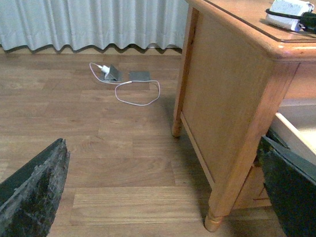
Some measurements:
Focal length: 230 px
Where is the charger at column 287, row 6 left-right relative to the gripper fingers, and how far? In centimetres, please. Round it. 20 cm to the right
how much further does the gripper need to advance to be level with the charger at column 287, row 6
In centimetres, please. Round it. 27 cm
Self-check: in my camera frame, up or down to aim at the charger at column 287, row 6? up
